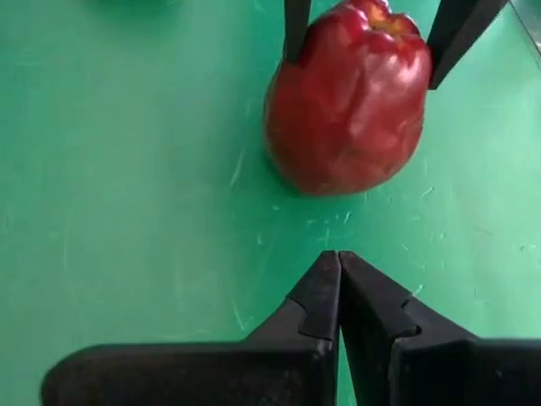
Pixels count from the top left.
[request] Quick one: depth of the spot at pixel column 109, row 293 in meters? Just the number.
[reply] 0.155
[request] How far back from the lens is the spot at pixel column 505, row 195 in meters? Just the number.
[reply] 0.216
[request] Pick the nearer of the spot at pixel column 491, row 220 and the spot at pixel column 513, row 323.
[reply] spot at pixel column 513, row 323
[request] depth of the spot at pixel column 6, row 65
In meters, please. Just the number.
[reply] 0.197
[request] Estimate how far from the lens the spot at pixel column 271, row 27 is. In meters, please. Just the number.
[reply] 0.247
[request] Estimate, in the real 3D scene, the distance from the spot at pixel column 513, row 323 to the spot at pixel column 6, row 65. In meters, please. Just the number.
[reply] 0.290
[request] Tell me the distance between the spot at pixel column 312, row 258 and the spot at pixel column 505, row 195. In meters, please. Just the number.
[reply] 0.137
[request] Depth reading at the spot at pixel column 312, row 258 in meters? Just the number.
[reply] 0.175
